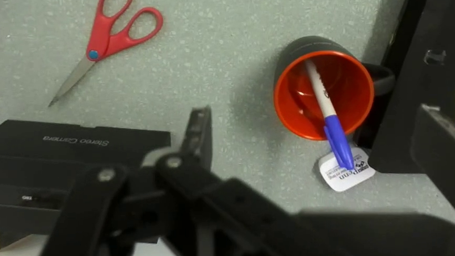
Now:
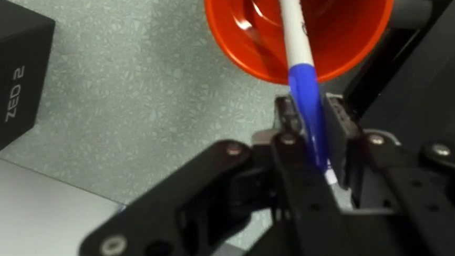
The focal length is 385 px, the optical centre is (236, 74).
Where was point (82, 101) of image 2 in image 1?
hidden
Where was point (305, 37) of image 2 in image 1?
[331, 114]
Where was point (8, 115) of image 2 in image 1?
hidden
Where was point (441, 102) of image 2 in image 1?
[416, 117]
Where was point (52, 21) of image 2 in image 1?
[168, 133]
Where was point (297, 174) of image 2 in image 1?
on the gripper
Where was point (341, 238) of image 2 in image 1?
on the gripper
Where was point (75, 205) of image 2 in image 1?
hidden
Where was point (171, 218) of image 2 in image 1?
on the gripper
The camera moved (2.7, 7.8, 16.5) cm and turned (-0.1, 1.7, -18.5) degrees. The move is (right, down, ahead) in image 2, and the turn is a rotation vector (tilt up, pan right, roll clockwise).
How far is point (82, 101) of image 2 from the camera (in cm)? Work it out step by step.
Same point in image 1: hidden, so can't triangulate
Estimated depth: about 31.8 cm
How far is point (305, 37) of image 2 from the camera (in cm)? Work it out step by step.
Same point in image 1: (331, 114)
Lens distortion: small
Without the rotation = (331, 114) rotated by (0.1, -1.7, 18.5) degrees = (302, 139)
Shift in y = 139 - 37 = 102 px
Pixels from centre = 139 - 74 = 65 px
Depth = (focal length * move down - pixels from centre * move ahead) / shift = (385 * 7.8 - 65 * 16.5) / 102 = (3003 - 1072.5) / 102 = 1930.5 / 102 = 18.9 cm
